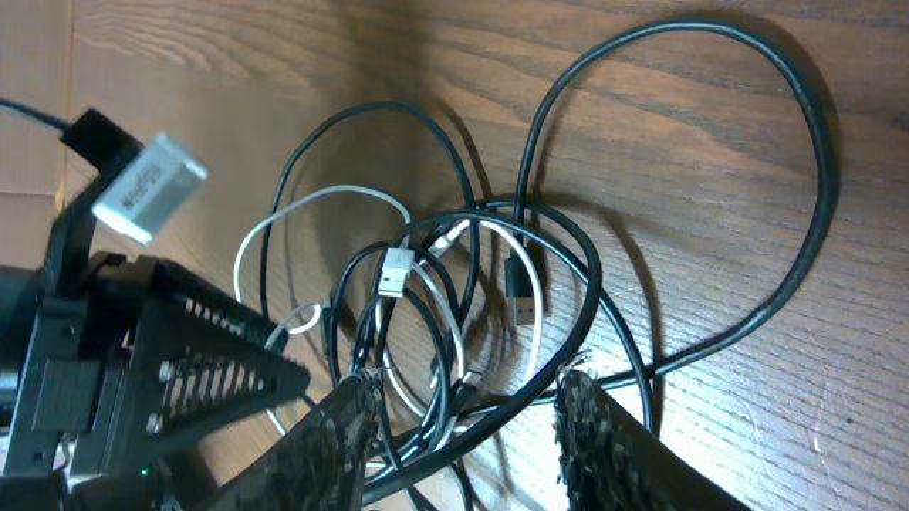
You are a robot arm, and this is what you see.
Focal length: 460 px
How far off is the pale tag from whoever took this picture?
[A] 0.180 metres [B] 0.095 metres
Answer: A
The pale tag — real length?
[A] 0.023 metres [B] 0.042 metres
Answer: B
